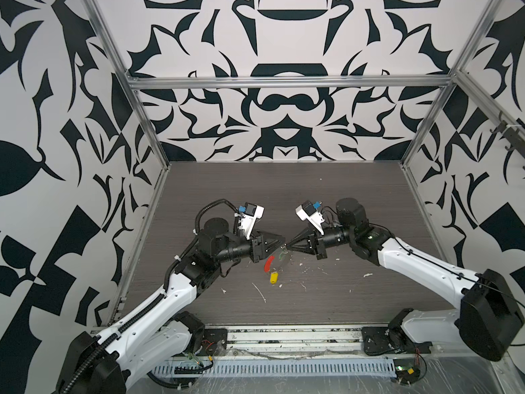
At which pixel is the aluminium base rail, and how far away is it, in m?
(240, 338), 0.766 m
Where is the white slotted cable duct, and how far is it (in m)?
(217, 368), 0.712 m
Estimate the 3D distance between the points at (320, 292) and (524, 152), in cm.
69.2
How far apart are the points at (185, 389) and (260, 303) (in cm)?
29.5
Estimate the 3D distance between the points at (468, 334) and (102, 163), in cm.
104.6
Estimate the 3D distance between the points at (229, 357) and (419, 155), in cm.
112.5
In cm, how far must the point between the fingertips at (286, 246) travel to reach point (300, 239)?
4.9
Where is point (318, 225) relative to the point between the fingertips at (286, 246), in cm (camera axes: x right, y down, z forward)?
8.4, -6.3, -2.3
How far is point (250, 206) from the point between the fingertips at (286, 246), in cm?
15.6
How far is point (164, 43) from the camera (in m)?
0.855
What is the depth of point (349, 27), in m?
0.825
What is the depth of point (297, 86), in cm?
96.1
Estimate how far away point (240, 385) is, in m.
0.686
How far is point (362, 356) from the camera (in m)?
0.731
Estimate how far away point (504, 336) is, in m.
0.426
